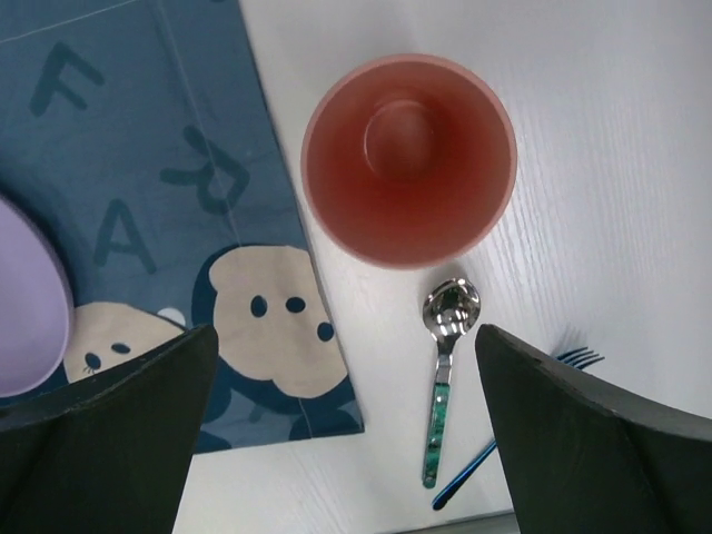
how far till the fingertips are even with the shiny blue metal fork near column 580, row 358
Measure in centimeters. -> 8.3 centimeters
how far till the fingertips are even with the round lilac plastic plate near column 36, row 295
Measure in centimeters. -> 13.6 centimeters
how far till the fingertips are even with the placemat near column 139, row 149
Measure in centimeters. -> 18.6 centimeters
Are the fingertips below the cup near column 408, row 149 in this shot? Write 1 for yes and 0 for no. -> 1
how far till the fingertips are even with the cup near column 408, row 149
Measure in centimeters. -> 17.2 centimeters
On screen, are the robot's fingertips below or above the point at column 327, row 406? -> above
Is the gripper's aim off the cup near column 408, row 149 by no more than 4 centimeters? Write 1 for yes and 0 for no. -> 0
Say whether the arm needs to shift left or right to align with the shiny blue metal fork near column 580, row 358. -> right
